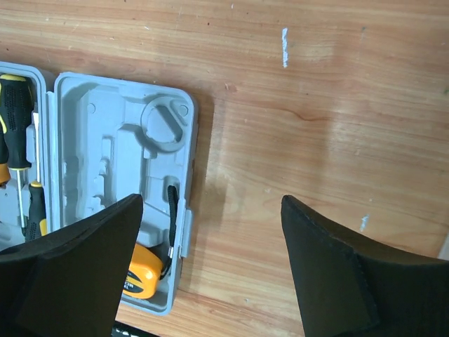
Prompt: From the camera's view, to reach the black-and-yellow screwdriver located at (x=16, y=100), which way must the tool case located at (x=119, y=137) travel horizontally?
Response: left

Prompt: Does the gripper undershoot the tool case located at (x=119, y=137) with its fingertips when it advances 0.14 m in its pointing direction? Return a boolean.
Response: false

